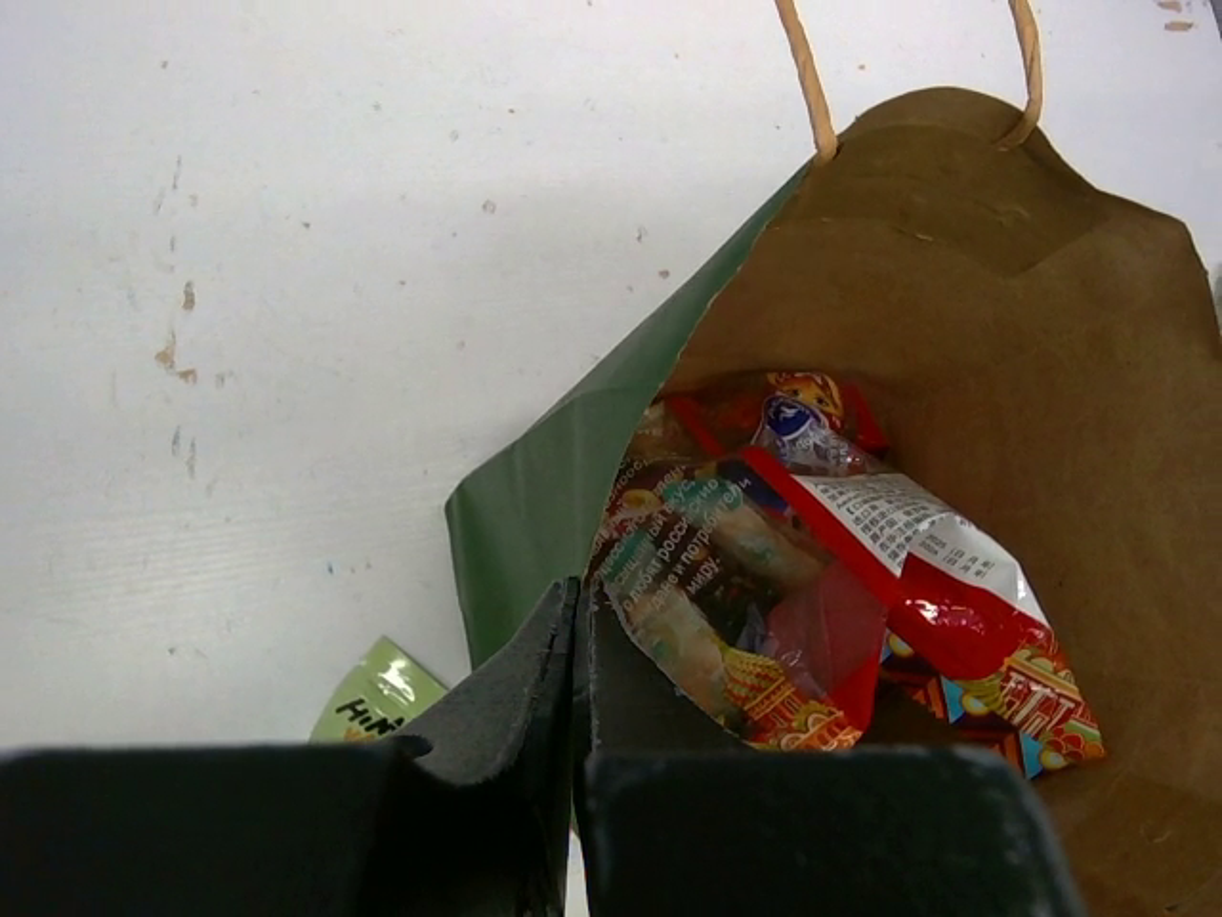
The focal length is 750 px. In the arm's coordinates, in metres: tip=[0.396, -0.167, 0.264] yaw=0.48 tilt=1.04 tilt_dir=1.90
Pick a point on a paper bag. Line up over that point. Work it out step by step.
Paper bag: at (1020, 316)
Where the gripper would land: (481, 593)
Error right in the image ≈ 0.160 m
Error up in the image ≈ 0.090 m
Image right, in the arm's axes = (cos(yaw), sin(yaw)) = (cos(0.48), sin(0.48)) = (0.887, 0.462)
Image up, in the arm's axes = (-sin(yaw), cos(yaw)) = (-0.462, 0.887)
Move = error right × image right + error up × image up = 0.160 × (0.887, 0.462) + 0.090 × (-0.462, 0.887) = (0.100, 0.154) m
New position = tip + move = (0.396, -0.167) + (0.100, 0.154) = (0.496, -0.013) m
Length of the move = √(0.100² + 0.154²) = 0.184 m
Lined up already (within 0.02 m)? 0.184 ≥ 0.02, so no
